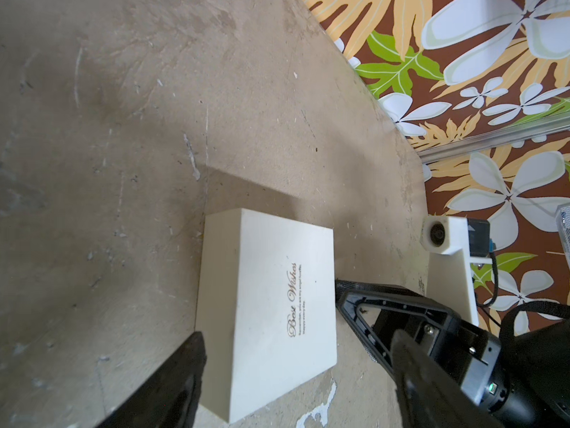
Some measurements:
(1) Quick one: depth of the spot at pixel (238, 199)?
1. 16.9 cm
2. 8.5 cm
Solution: 1.
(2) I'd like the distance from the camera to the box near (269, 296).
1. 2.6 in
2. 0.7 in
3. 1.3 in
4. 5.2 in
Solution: 4.
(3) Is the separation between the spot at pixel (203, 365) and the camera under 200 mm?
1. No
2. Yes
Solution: 2.
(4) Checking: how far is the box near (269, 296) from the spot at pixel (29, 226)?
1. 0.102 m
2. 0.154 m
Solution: 1.
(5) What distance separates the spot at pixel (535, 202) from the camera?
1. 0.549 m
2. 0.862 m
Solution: 1.
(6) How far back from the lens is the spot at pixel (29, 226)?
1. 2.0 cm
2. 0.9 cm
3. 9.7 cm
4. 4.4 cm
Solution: 3.
